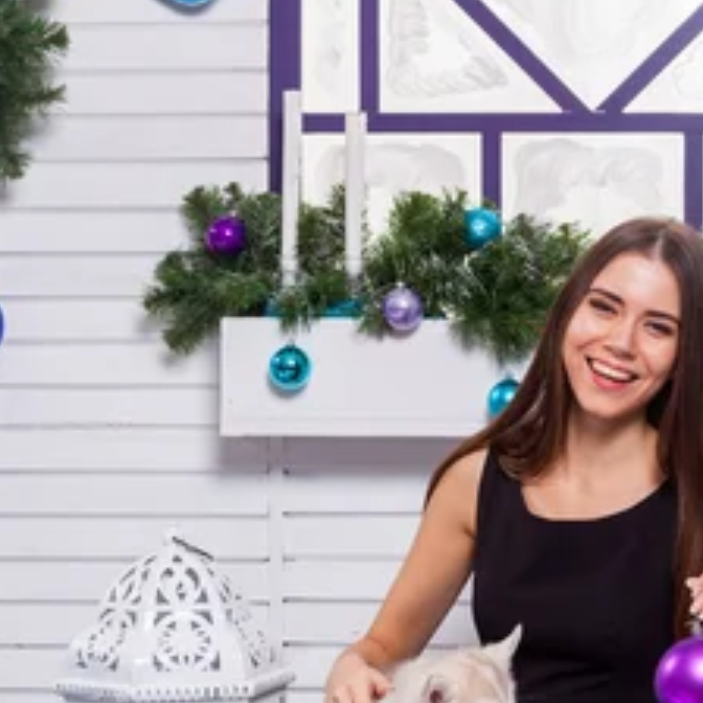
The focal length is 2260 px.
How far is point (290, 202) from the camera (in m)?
4.121
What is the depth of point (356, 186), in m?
4.113
